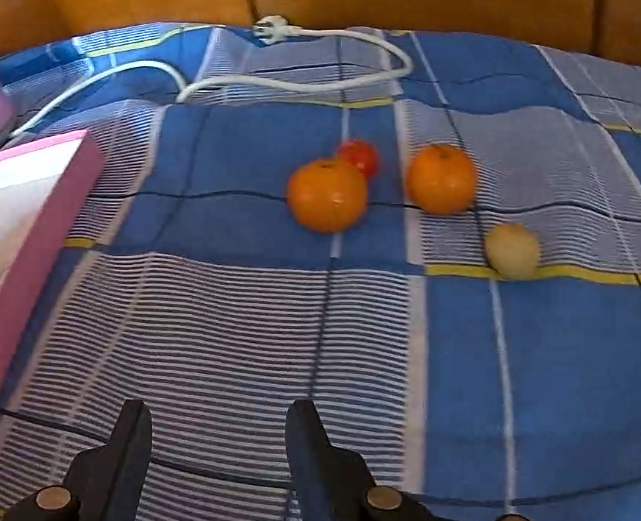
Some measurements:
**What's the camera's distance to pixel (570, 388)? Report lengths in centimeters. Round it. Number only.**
16

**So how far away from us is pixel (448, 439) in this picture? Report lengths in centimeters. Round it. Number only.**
15

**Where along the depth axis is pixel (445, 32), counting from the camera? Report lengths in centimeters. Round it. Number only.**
40

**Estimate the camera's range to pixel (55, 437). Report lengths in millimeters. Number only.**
152

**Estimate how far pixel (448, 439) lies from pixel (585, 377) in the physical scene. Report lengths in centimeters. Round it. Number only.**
7

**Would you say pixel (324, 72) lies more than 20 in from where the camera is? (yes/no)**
No

